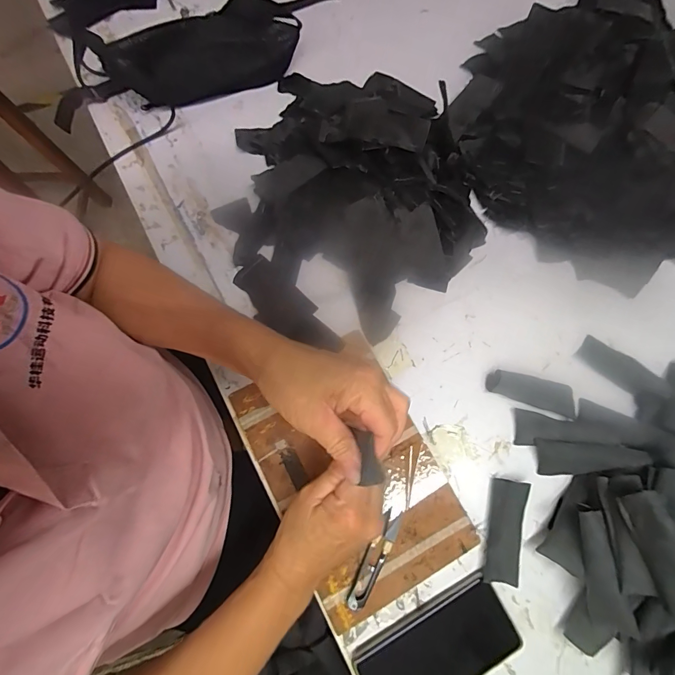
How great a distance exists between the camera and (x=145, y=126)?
58.7 centimetres

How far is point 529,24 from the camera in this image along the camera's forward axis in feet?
2.04

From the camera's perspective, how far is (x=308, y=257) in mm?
511

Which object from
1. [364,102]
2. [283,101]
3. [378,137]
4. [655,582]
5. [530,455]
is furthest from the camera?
[283,101]

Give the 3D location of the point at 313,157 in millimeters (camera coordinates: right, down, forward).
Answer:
(-32, -244, 517)

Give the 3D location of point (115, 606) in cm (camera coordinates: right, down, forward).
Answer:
(-14.0, 17.0, 24.2)

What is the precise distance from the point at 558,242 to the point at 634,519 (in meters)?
0.35

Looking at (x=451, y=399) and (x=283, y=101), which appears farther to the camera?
(x=283, y=101)

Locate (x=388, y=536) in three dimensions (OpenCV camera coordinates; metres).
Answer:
(0.054, 0.211, 0.404)

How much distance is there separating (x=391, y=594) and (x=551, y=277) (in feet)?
1.46

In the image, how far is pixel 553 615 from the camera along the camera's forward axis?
1.307ft

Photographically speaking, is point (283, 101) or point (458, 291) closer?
point (458, 291)

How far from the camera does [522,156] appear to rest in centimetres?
51.9

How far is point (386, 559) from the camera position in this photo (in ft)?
1.31

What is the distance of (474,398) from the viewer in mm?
469

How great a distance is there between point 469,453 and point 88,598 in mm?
375

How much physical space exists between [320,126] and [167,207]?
0.24m

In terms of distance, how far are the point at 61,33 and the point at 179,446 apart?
0.73 metres

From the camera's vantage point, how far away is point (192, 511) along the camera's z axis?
36.9cm

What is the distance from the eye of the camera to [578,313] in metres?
0.51

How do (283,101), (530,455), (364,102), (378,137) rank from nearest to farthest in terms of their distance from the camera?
(530,455), (378,137), (364,102), (283,101)

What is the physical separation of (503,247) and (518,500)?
1.097ft

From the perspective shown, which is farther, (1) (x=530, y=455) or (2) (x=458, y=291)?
(2) (x=458, y=291)
